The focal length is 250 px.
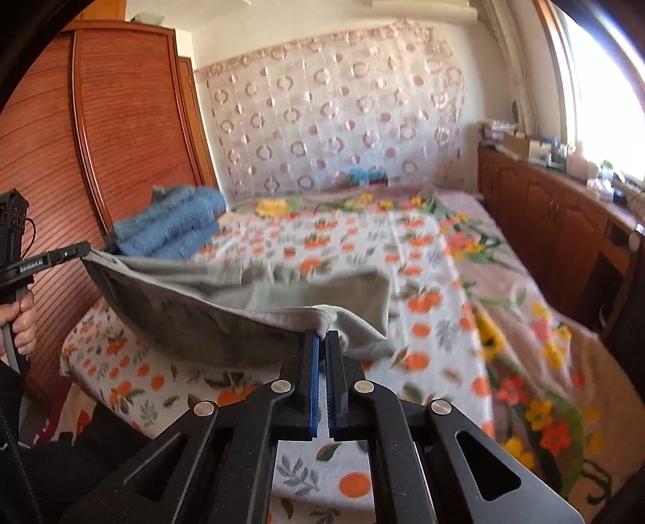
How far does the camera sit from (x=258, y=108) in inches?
70.86

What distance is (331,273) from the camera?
0.37m

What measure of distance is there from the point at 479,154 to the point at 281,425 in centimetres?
234.3

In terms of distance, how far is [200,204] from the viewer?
0.50 m

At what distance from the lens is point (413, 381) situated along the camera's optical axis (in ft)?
0.66

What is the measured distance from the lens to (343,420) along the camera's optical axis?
2.64 inches

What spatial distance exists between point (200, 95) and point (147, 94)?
1.30 meters

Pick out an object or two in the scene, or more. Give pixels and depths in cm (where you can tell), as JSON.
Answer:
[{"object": "grey pants", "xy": [226, 319]}, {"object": "bed", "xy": [423, 282], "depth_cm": 31.2}]

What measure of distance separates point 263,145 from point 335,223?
1916mm

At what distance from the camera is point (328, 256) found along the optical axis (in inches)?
16.11

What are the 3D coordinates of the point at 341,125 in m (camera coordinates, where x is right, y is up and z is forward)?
(0.174, 1.245, 1.812)

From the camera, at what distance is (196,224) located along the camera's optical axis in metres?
0.48

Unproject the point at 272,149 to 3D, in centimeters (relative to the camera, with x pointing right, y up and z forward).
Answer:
(-43.3, 112.1, 201.9)

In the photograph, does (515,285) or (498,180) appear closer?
(515,285)

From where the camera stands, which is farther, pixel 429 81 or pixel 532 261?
pixel 429 81

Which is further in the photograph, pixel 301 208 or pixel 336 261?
pixel 301 208

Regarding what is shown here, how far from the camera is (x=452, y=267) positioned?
328mm

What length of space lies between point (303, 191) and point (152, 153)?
4.790 ft
